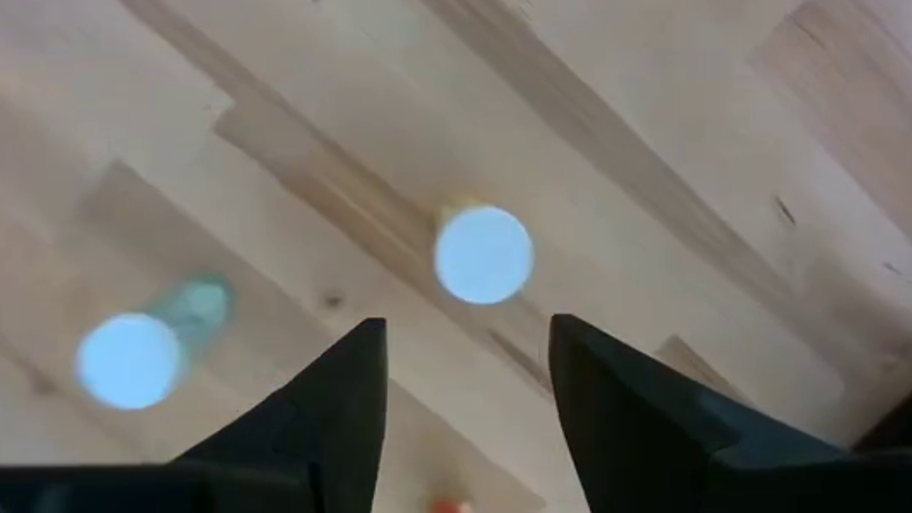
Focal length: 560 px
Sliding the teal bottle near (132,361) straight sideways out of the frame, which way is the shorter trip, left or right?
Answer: left
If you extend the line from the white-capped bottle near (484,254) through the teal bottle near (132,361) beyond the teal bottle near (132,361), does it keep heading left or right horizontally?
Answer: left
